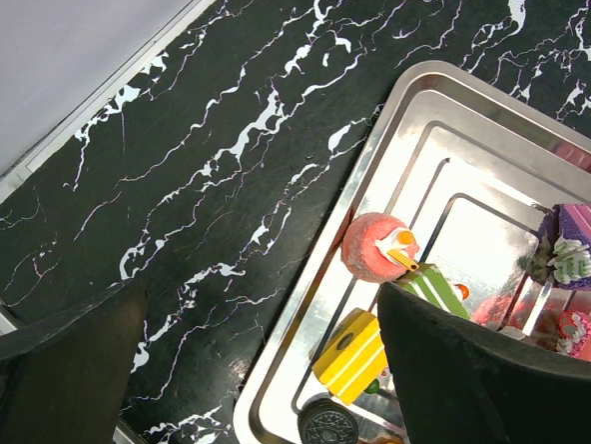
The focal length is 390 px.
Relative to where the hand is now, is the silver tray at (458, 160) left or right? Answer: Right.
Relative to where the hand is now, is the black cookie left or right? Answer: Right.
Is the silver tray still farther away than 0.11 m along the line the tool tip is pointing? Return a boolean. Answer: True
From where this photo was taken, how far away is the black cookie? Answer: Roughly 0.30 m.
